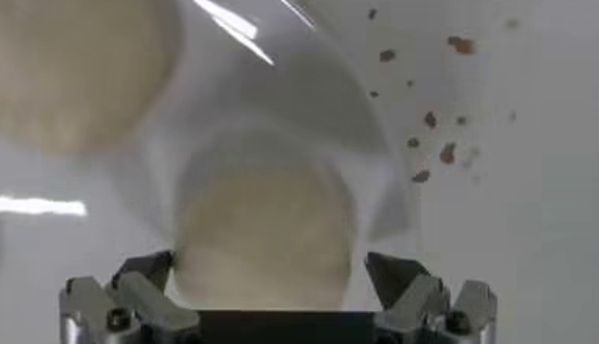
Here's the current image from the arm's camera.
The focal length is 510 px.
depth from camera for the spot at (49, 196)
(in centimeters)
22.7 centimeters.
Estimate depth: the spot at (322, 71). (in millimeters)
240 millimeters.
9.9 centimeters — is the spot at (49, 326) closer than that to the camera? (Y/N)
N.
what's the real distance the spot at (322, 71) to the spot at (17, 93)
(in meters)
0.136 meters.
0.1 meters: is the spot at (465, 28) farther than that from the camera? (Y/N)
Y.
